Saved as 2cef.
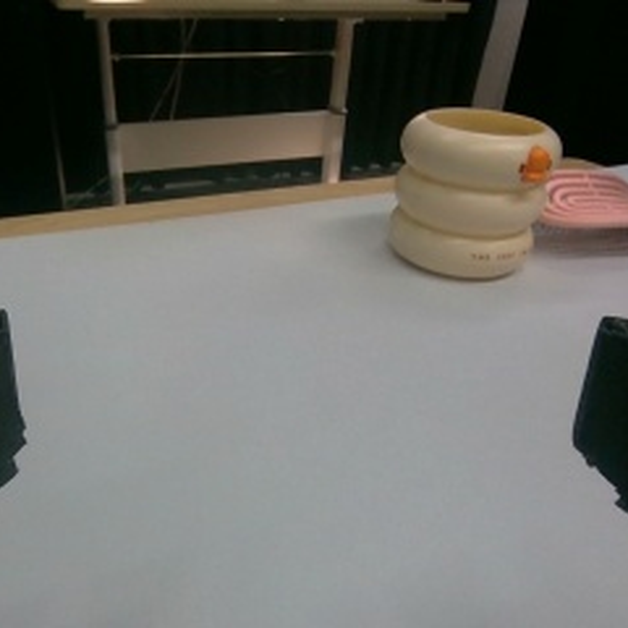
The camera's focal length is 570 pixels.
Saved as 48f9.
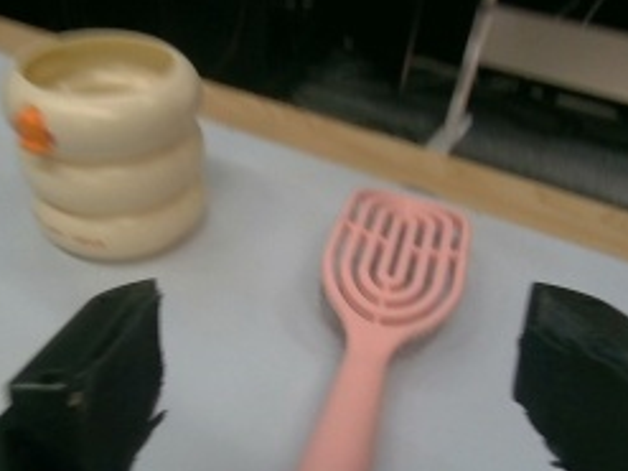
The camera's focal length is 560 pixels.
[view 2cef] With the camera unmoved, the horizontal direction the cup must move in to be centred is left.
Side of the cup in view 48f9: left.
